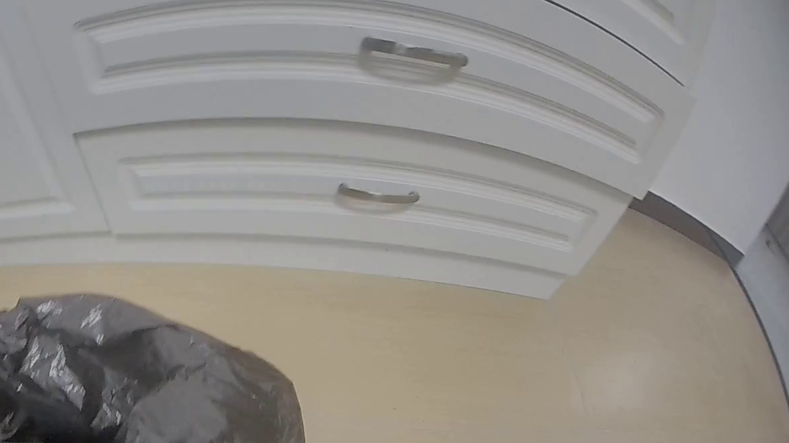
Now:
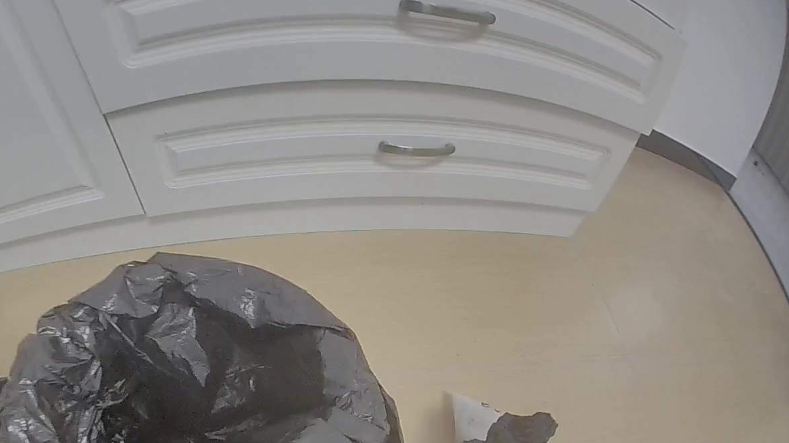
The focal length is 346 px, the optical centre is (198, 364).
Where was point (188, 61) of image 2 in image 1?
[149, 91]
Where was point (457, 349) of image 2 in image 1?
[396, 403]
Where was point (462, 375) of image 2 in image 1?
[396, 430]
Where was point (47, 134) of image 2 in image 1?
[23, 146]
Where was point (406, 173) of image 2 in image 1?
[368, 218]
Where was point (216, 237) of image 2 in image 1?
[179, 261]
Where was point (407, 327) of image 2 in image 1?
[347, 374]
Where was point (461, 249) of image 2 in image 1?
[424, 301]
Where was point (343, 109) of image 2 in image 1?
[302, 149]
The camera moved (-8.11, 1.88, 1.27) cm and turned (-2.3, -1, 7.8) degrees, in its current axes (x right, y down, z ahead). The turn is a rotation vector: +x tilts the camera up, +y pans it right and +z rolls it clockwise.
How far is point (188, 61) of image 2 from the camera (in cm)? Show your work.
Match in image 1: (149, 91)
Lens distortion: too large to triangulate
Estimated depth ≈ 30.2 cm
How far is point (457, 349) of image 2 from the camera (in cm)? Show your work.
Match in image 1: (396, 403)
Lens distortion: too large to triangulate
Estimated depth ≈ 41.0 cm
